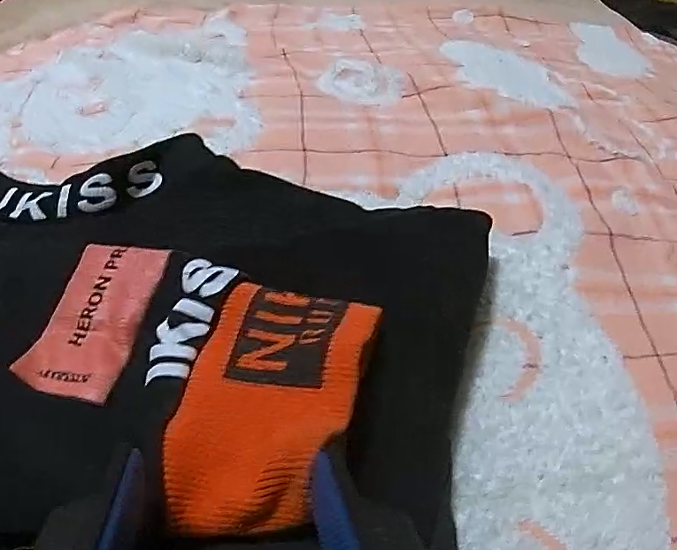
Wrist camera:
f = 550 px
Distance between the spot at pixel column 158, row 372 and the spot at pixel column 626, row 439 please
1. 9 cm
2. 16 cm
3. 29 cm
4. 5 cm
Answer:
2. 16 cm
quick q: the spot at pixel column 34, row 73 farther from cam than the spot at pixel column 111, row 309?
1. Yes
2. No
Answer:
1. Yes
Out of the spot at pixel column 158, row 372 and the spot at pixel column 373, row 256, which one is the farther away?
1. the spot at pixel column 373, row 256
2. the spot at pixel column 158, row 372
Answer:
1. the spot at pixel column 373, row 256
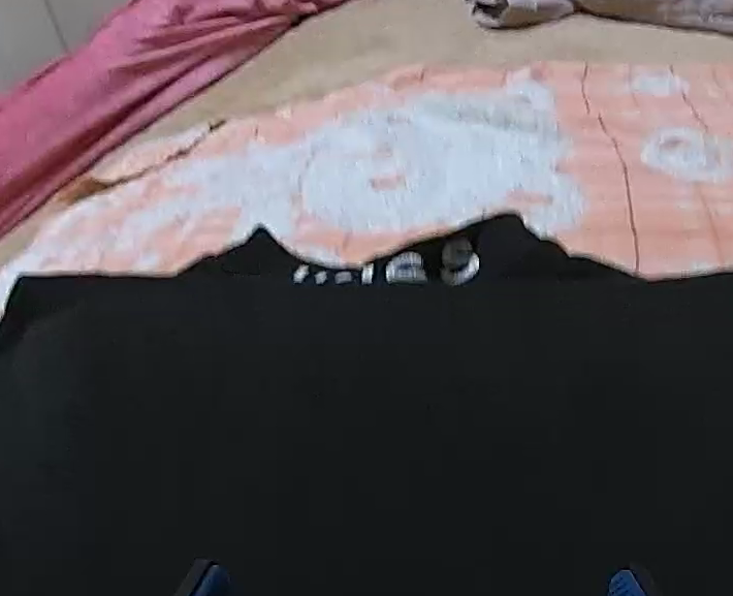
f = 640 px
Distance between the spot at pixel column 323, row 0 and the spot at pixel column 716, row 396 please
1. 75 cm
2. 137 cm
3. 22 cm
4. 40 cm
Answer:
2. 137 cm
quick q: the spot at pixel column 347, row 80 farther from cam than the spot at pixel column 337, row 54?
1. Yes
2. No
Answer:
2. No
Out of the spot at pixel column 323, row 0 and the spot at pixel column 597, row 573, which one is the farther away?
1. the spot at pixel column 323, row 0
2. the spot at pixel column 597, row 573
Answer:
1. the spot at pixel column 323, row 0
